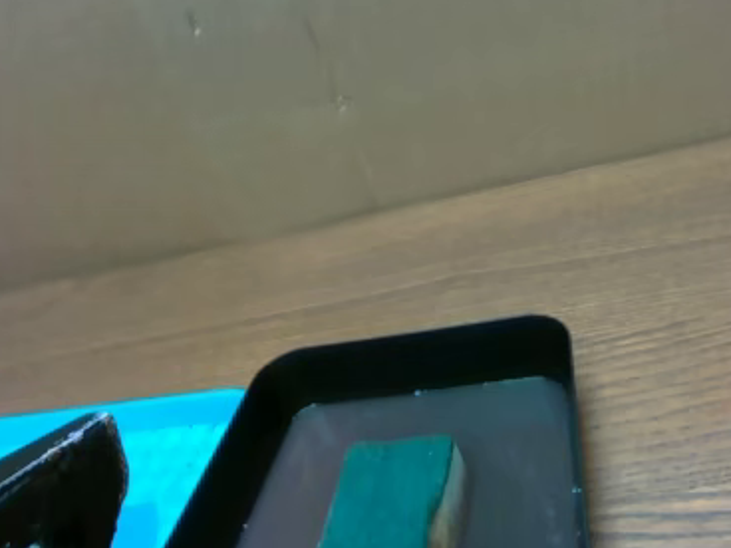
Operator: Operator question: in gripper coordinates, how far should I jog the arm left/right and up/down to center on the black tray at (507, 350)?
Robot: 4.3 cm right and 15.4 cm down.
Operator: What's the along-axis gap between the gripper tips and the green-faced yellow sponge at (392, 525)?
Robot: About 11.9 cm.
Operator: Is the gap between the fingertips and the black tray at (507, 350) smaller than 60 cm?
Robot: yep
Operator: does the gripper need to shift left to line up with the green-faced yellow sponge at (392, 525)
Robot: yep
